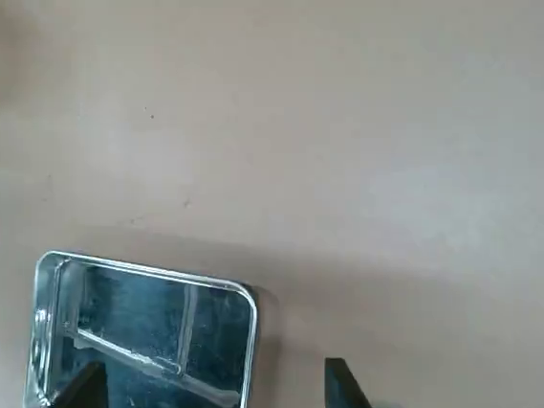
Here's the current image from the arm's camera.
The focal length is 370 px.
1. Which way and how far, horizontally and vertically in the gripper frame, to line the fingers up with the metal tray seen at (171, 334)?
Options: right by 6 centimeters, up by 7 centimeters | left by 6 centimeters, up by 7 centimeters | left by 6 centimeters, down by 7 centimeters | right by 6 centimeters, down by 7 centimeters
left by 6 centimeters, down by 7 centimeters
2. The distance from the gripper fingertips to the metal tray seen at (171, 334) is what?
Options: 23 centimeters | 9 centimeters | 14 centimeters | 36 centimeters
23 centimeters
